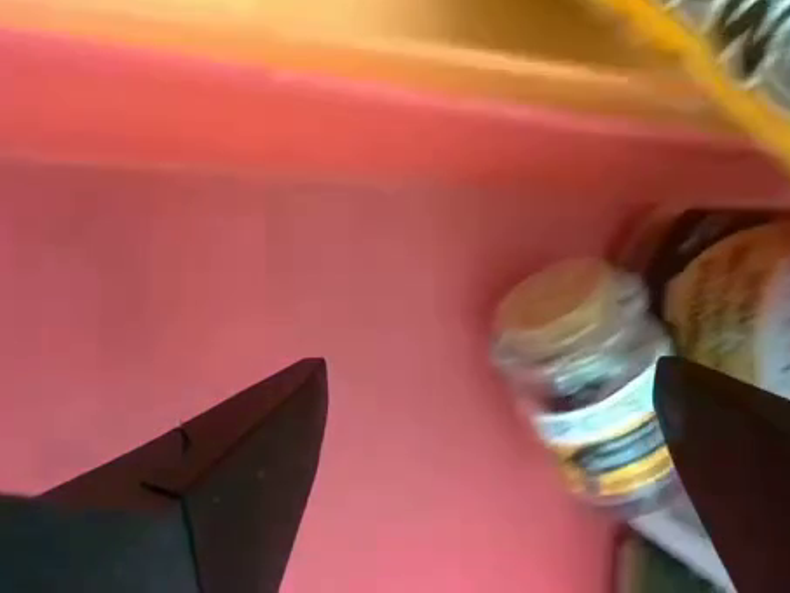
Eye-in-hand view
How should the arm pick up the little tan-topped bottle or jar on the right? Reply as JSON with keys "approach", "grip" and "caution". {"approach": "move right to centre it between the fingers, then close in slowly", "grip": "gentle, even squeeze around the sides of the body", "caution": "don't knock the items next to it, and it may be breakable"}
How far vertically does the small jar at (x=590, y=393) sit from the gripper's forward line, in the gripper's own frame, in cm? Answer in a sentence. It's 1.1 cm down.
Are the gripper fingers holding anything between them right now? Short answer No, nothing between them
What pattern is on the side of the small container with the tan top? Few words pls White, dark and yellow bands
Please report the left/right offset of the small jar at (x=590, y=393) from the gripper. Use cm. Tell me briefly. 2.4 cm right or so.
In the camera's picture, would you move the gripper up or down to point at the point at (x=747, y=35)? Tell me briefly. Up, in its own frame.
